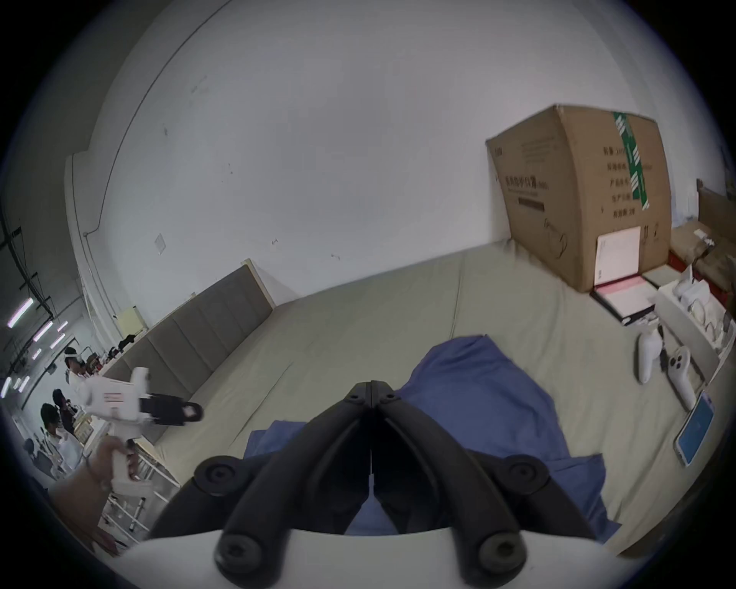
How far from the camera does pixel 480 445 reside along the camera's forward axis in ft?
0.832

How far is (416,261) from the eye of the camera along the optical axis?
3.646 ft

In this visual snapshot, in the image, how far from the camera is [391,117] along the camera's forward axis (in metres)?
0.792

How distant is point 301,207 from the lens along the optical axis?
1089mm

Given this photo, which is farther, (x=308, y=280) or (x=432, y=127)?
(x=308, y=280)

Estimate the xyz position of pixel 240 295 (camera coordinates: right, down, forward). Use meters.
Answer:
(-0.766, 0.006, 1.162)

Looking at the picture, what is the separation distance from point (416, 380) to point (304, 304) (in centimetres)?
90.6

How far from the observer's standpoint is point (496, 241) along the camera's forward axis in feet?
3.083

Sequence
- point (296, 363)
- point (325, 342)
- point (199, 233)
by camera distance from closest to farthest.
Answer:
1. point (296, 363)
2. point (325, 342)
3. point (199, 233)

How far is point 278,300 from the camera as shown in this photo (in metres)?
1.424

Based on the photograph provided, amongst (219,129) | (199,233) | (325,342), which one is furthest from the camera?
(199,233)

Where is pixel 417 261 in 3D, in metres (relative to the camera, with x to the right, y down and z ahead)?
(0.258, -0.175, 1.111)

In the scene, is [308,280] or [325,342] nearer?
[325,342]

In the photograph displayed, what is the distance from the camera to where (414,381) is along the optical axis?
432 mm

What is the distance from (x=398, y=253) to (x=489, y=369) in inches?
32.44

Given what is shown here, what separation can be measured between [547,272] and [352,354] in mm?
685

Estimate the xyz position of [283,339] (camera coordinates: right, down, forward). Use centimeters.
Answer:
(-36.3, 19.5, 88.2)

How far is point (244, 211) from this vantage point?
1.159 metres

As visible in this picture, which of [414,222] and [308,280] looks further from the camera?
[308,280]

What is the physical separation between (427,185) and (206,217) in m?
1.491

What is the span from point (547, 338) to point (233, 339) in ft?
4.361

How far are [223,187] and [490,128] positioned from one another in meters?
1.556

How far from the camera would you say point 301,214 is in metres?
1.108
